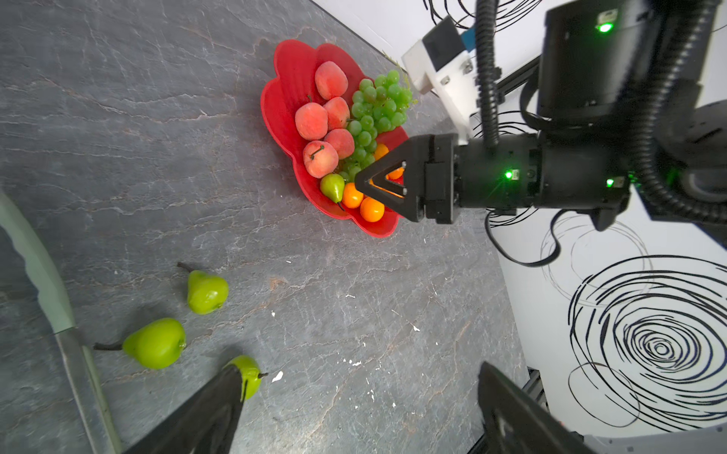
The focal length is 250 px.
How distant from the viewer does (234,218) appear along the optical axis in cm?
25.3

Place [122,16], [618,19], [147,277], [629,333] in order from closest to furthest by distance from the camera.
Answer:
[618,19] → [147,277] → [122,16] → [629,333]

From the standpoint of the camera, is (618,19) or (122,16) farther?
(122,16)

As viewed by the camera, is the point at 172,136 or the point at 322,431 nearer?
the point at 172,136

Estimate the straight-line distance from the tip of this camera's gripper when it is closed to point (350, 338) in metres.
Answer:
0.224

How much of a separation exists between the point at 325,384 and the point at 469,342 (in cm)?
32.4

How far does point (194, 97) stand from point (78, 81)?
0.080 metres

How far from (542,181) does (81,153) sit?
0.341 m

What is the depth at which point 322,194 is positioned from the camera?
0.311 m

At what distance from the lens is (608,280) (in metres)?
0.572

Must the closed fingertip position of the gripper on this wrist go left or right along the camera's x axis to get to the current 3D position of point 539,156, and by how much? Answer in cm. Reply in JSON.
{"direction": "right", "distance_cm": 12.9}

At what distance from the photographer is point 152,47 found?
0.796ft

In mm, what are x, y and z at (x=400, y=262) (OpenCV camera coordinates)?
(65, 50, 408)

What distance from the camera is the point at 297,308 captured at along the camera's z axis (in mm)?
272

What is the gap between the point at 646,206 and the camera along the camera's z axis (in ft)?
0.508

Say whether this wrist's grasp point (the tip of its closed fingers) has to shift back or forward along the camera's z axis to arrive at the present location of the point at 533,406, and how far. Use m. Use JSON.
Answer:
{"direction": "back", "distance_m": 0.025}

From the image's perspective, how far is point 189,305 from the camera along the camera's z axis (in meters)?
0.198

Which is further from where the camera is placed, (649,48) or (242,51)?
(242,51)

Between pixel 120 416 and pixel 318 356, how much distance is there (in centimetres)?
15.6

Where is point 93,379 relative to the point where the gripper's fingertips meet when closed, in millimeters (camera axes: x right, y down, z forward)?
(-161, 34, 58)

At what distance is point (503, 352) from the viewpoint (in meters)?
0.564

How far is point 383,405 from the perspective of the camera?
12.35 inches

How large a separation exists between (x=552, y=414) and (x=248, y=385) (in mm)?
789

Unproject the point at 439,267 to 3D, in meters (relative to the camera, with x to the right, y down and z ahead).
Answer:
(0.148, 0.067, 0.478)

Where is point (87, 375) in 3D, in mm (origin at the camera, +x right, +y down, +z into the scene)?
(-163, 82, 152)

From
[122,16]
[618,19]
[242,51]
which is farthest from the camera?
[242,51]

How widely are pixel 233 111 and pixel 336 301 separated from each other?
23.4 cm
